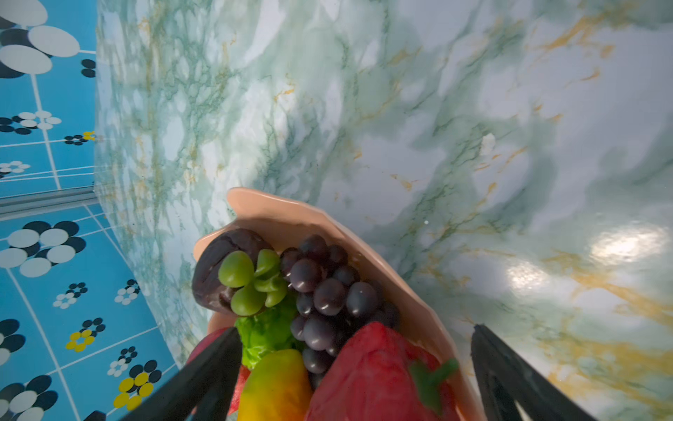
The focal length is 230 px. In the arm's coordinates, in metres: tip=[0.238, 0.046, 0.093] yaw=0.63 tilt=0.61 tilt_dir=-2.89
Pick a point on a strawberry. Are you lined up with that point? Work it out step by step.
Strawberry: pixel (371, 375)
Where the gripper would land if lowered straight down: (418, 255)
Gap right in the picture ~ 0.007 m (measured in the arm's xy plane; from this camera angle, the point appears left of the landing spot)
Gap up in the picture ~ -0.014 m
Picture right, in the arm's axes = (cos(yaw), sin(yaw)) = (cos(0.63), sin(0.63)) = (0.808, 0.589)
Picture up, in the arm's axes = (-sin(yaw), cos(yaw)) = (-0.589, 0.808)
Move = gap right * picture right + gap up * picture up = 0.007 * (0.808, 0.589) + (-0.014) * (-0.589, 0.808) = (0.014, -0.007) m
Goal = tip + move = (0.238, 0.046) + (0.014, -0.007) = (0.252, 0.039) m
Length of the move = sqrt(0.014**2 + (-0.007)**2) = 0.016 m
Lined up (within 0.02 m)? 0.016 < 0.02, so yes
